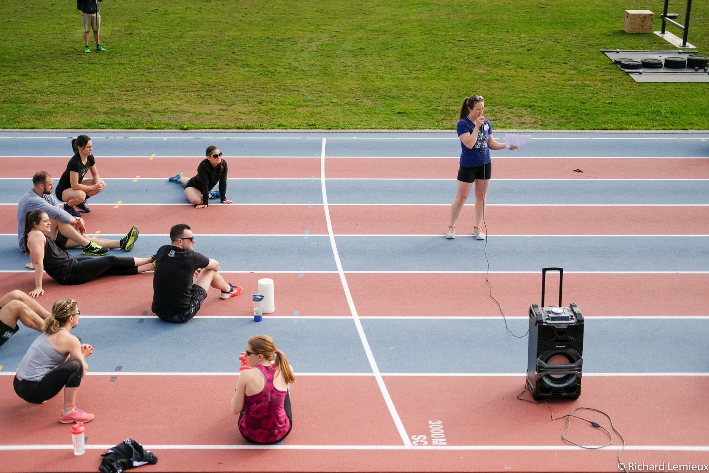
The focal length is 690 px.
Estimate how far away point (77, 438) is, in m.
6.00
